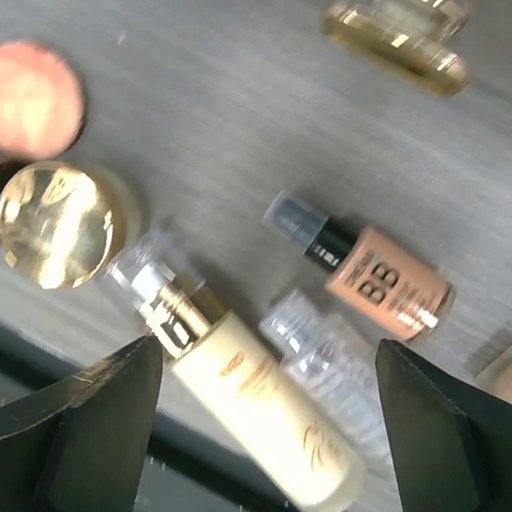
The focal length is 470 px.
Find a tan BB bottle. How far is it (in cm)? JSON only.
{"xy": [375, 271], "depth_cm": 21.2}
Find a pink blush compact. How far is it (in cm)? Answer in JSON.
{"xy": [24, 98], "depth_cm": 23.2}
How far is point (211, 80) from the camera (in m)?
0.23
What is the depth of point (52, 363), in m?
0.28
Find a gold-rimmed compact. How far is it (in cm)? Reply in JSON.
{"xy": [56, 222], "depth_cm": 21.0}
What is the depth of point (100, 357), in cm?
27.5
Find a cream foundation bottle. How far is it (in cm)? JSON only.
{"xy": [263, 421], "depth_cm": 23.3}
